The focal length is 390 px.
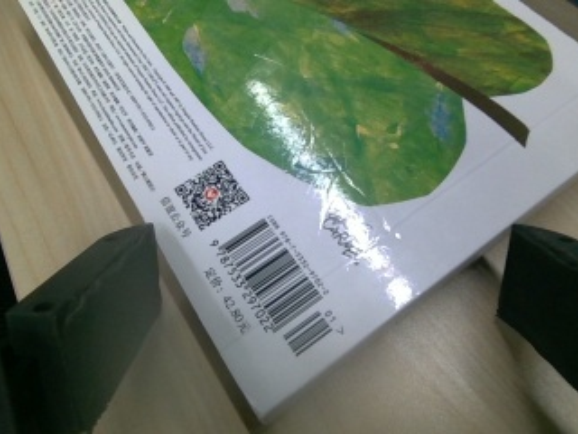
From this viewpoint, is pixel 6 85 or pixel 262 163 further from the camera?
pixel 6 85

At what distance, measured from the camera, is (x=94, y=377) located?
6.2 cm

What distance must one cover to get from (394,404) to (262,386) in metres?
0.03

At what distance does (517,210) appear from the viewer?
0.10 meters

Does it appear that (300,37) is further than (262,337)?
Yes

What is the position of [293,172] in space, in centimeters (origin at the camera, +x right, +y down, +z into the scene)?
(0.1, -1.2, 10.4)

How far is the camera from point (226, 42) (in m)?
0.12

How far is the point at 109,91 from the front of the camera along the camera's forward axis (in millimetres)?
122

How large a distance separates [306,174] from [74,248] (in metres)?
0.07

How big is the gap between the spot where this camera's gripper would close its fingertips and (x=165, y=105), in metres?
0.06

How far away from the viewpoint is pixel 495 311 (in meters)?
0.10

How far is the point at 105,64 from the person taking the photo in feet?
0.41

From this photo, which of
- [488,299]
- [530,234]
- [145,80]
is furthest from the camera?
[145,80]

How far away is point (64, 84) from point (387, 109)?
11.5 centimetres

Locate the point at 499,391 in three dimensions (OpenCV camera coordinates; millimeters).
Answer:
(49, 40, 89)

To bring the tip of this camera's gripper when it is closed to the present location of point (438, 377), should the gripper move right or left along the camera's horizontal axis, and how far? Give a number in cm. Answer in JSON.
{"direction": "right", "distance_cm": 2.5}

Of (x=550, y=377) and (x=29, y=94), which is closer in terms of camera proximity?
(x=550, y=377)

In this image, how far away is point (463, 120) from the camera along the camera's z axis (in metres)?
0.10

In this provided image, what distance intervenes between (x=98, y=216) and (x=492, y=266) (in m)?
0.11

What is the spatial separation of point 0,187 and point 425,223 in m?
0.13

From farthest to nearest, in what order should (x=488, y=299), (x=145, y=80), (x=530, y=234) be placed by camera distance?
(x=145, y=80) → (x=488, y=299) → (x=530, y=234)

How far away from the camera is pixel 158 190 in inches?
4.17

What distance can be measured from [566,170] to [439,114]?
3.4cm

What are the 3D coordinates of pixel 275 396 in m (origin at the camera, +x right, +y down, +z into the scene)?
(-0.003, 0.038, 0.083)

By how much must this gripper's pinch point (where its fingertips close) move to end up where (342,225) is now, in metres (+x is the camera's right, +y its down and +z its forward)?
(0.003, -0.006, -0.015)

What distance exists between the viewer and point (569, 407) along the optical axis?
0.09m

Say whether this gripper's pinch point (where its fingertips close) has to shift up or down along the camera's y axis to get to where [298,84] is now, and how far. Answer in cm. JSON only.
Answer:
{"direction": "up", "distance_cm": 4.8}
